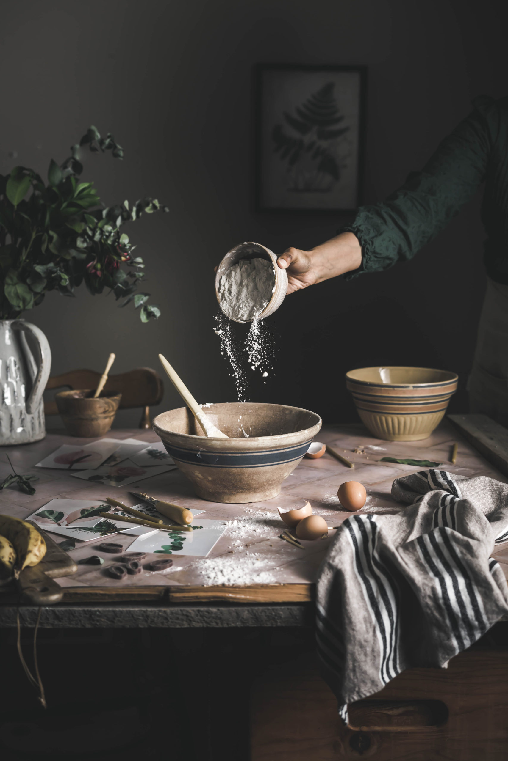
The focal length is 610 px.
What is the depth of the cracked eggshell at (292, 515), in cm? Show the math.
Endpoints: (280, 516), (312, 510)
Real size ≈ 5.1 cm
Size in pixels = √((312 − 280)² + (516 − 510)²) = 33 px
Distance = focal length × real size / size in pixels = 610 × 5.1 / 33 = 94.3 cm
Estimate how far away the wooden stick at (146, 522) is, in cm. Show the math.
Endpoints: (100, 514), (191, 530)
Real size ≈ 15.1 cm
Size in pixels = √((191 − 100)² + (530 − 514)²) = 92 px
Distance = focal length × real size / size in pixels = 610 × 15.1 / 92 = 100.1 cm
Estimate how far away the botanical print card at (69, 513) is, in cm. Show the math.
Endpoints: (31, 514), (109, 510)
Real size ≈ 13.2 cm
Size in pixels = √((109 − 31)² + (514 − 510)²) = 78 px
Distance = focal length × real size / size in pixels = 610 × 13.2 / 78 = 103.2 cm
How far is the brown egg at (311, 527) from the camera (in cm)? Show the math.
Endpoints: (295, 529), (328, 529)
Real size ≈ 4.9 cm
Size in pixels = 328 − 295 = 33 px
Distance = focal length × real size / size in pixels = 610 × 4.9 / 33 = 90.6 cm
